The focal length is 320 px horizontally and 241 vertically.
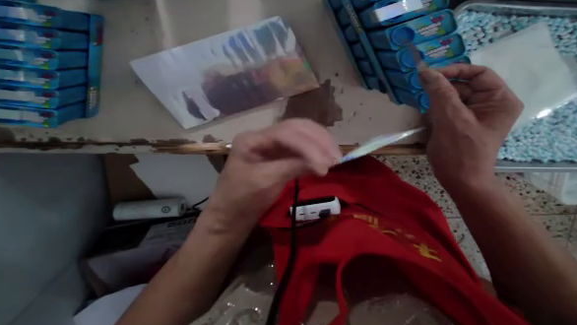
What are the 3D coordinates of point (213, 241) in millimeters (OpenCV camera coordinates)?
(-64, 87, 307)

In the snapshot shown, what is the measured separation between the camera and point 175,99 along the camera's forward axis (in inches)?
19.93

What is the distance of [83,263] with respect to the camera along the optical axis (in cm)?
98.2

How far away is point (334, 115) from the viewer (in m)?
0.544

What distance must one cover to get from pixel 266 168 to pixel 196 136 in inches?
13.76

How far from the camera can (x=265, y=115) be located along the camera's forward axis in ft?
1.776

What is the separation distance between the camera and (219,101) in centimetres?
52.6

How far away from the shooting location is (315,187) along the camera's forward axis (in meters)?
0.581

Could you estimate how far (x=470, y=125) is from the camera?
23.4 cm

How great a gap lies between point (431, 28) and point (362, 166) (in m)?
0.412

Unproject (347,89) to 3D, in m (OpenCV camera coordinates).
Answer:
(0.103, -0.164, 0.520)

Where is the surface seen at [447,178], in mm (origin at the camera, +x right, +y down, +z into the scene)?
(131, 17, 262)

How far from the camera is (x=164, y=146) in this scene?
0.574 meters

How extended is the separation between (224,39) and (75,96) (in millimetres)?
247

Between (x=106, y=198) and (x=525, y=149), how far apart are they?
1132 mm

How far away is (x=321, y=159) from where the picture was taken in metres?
0.238
